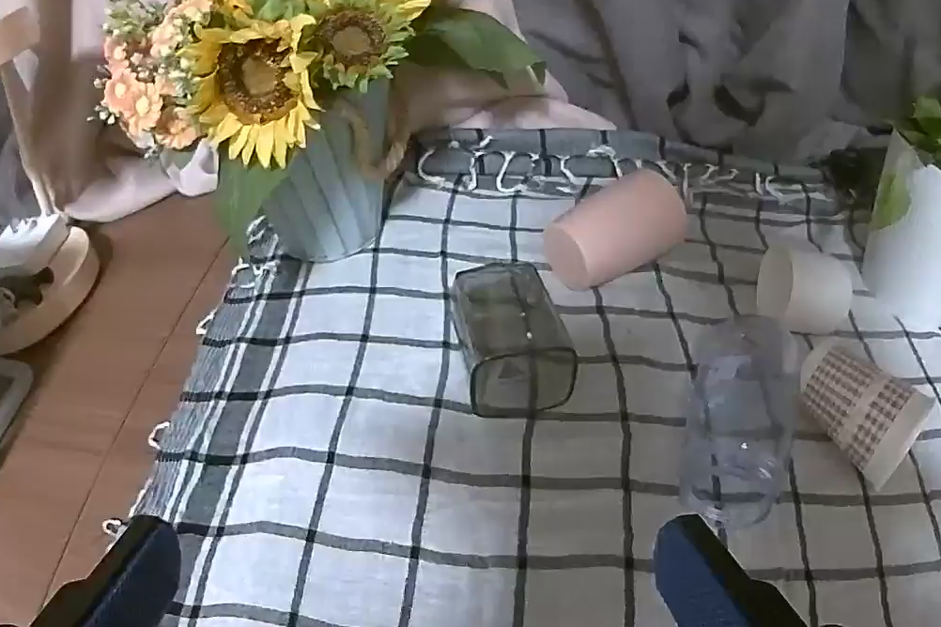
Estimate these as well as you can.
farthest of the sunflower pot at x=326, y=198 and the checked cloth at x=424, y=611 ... The sunflower pot
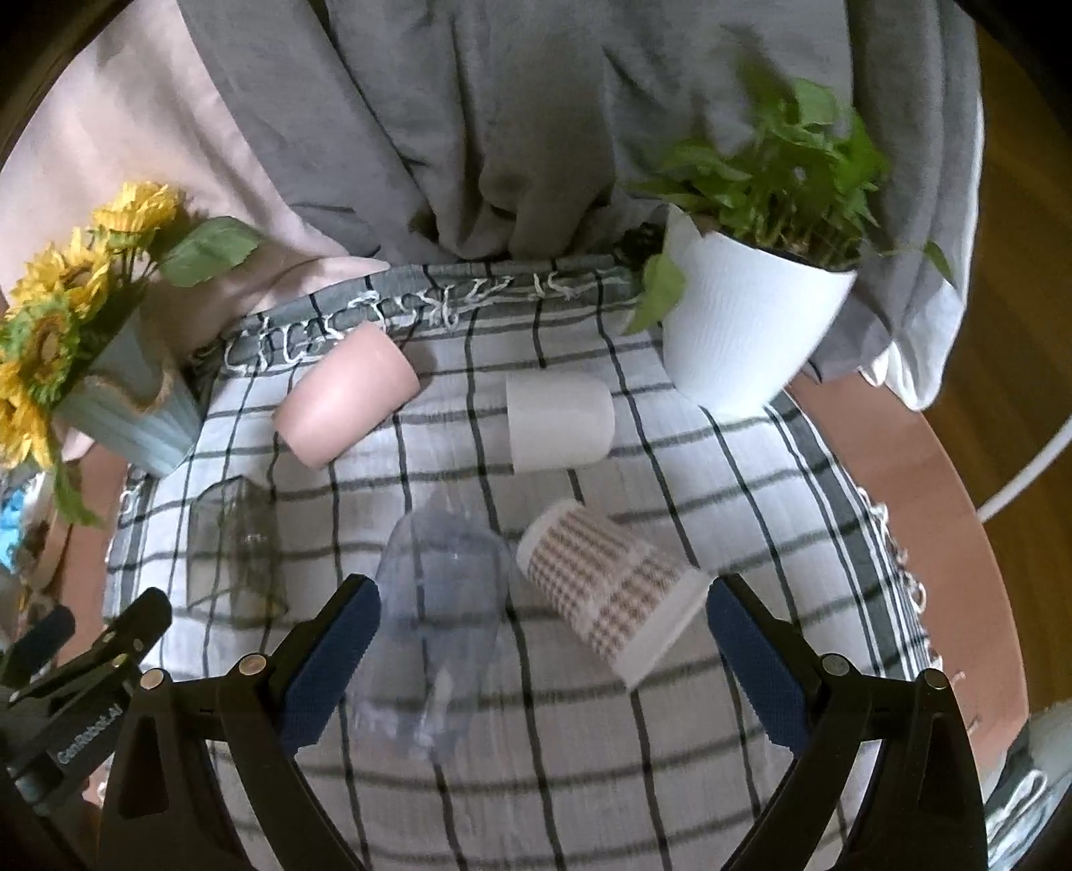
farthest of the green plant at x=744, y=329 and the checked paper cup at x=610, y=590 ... The green plant
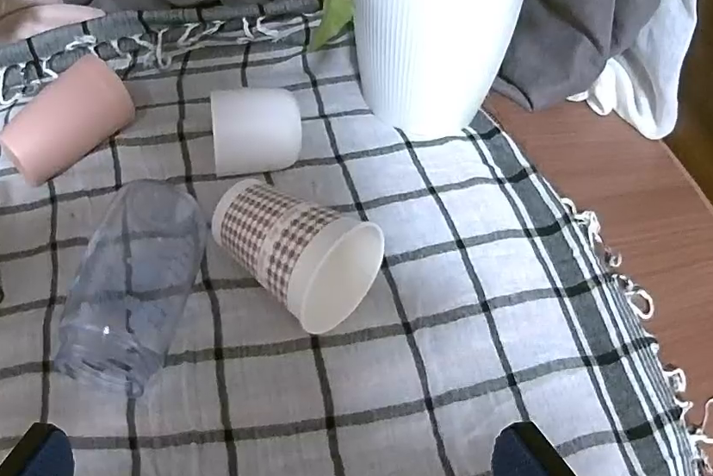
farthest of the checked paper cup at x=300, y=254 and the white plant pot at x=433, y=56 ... The white plant pot
